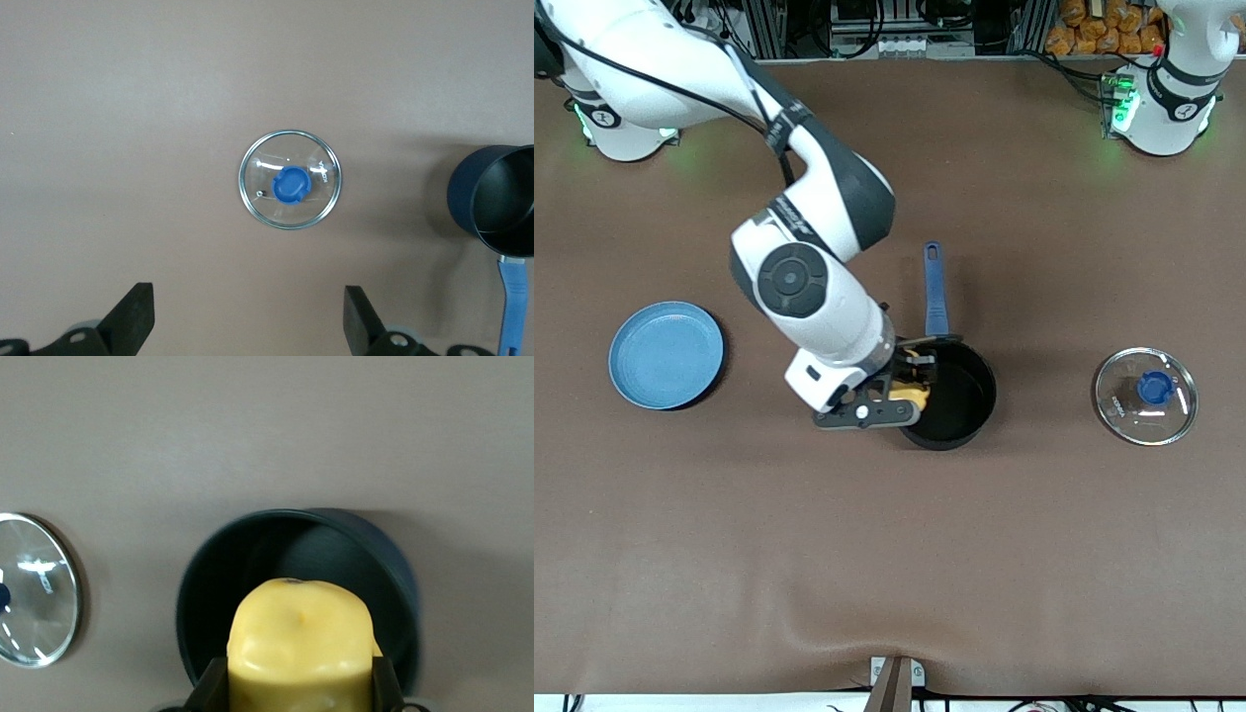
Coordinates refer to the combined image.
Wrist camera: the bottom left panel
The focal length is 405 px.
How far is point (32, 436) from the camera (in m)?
0.419
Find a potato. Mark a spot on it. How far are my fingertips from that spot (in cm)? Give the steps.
Where the fingertips would meet: at (301, 675), depth ≈ 16.4 cm
Potato: at (299, 679), depth ≈ 13.8 cm
Forward = object depth - fingertip depth = 13.8 - 16.4 = -2.6 cm
Right of the fingertips ≈ 0.1 cm
Down from the fingertips ≈ -0.8 cm
Straight-line distance = √(forward² + right² + down²) = √((-2.6)² + 0.1² + (-0.8)²) = 2.7 cm
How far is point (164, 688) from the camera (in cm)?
40.8
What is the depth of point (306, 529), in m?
0.333
